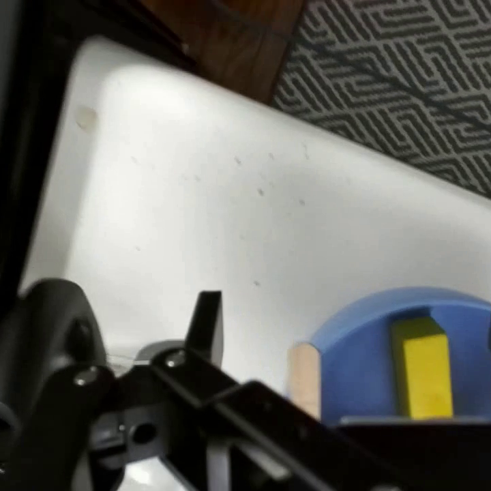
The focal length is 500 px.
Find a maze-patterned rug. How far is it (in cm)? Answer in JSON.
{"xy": [479, 102], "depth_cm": 119.4}
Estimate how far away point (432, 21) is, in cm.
114.0
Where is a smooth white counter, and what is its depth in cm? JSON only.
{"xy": [248, 204], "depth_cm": 30.1}
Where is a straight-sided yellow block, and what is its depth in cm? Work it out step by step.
Position in the image: (428, 376)
Edges: (393, 370), (450, 366)
Apparent size = sqrt((450 - 393)^2 + (370 - 366)^2) = 57 px
True size: about 3.5 cm
Depth = focal length * true size / apparent size = 500 * 3.5 / 57 = 30.7 cm
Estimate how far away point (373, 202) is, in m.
0.303
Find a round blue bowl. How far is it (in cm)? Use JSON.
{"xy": [404, 299], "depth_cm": 30.8}
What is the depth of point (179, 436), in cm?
11.7
